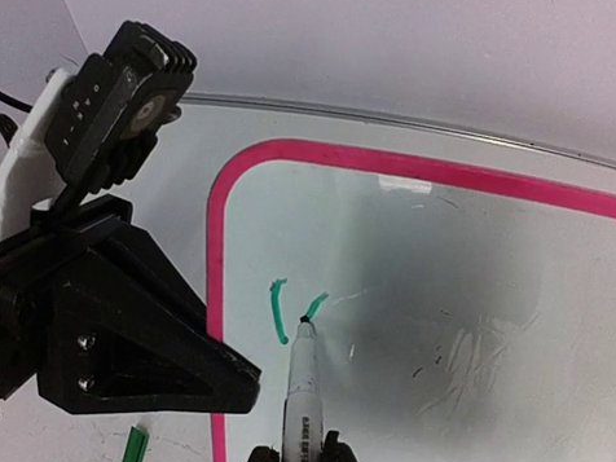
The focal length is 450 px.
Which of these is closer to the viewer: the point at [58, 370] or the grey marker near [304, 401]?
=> the grey marker near [304, 401]
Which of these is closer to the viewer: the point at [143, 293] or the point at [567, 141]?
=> the point at [143, 293]
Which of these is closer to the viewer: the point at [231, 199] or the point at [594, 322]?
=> the point at [594, 322]
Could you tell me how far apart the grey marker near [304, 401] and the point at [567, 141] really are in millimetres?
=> 510 mm
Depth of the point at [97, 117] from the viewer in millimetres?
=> 119 mm
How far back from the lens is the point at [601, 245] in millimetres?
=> 104 mm
